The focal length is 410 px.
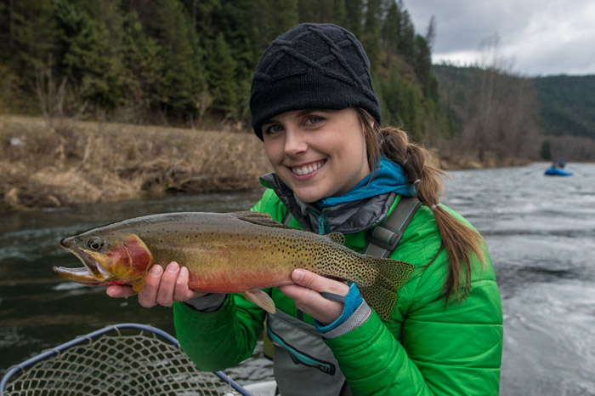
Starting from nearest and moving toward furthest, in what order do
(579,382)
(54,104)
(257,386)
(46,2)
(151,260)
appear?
(151,260) → (257,386) → (579,382) → (54,104) → (46,2)

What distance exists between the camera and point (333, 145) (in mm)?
1892

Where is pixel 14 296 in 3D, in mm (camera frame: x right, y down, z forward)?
(-4068, 1419, 5945)

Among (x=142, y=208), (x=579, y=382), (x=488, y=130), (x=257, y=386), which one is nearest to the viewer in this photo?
(x=257, y=386)

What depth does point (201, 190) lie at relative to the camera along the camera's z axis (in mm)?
16062

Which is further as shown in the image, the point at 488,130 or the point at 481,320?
the point at 488,130

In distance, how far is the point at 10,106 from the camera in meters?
19.0

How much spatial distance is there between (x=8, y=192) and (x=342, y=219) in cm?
1228

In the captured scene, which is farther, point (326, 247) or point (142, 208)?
point (142, 208)

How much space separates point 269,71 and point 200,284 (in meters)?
1.02

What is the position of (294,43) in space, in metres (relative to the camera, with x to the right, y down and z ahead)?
(-0.01, -0.72, 1.92)

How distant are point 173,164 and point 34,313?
35.1 feet

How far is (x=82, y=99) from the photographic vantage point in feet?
90.8

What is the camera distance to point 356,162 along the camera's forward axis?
1982 mm

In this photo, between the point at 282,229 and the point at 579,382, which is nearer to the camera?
the point at 282,229

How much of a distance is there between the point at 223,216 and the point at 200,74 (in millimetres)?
34983

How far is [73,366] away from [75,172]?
430 inches

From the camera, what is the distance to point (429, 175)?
84.0 inches

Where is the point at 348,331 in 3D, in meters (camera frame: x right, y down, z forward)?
(0.20, 0.52, 1.60)

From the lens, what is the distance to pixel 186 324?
202 cm

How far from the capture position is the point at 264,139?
214 centimetres

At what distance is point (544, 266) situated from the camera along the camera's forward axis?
819 centimetres

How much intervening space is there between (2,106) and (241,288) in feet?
53.2
